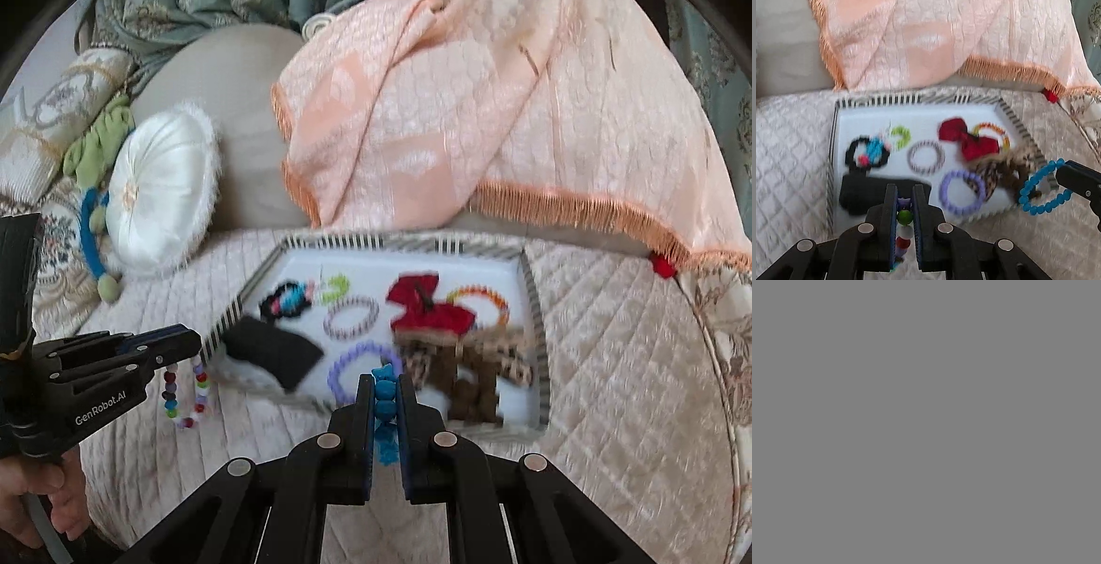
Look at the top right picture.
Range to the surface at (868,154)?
266 mm

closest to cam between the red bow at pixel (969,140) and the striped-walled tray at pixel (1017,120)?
the red bow

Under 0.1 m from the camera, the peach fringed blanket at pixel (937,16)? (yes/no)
no

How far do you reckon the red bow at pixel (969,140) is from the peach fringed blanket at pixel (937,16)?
257 mm

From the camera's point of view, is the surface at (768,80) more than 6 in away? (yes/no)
yes

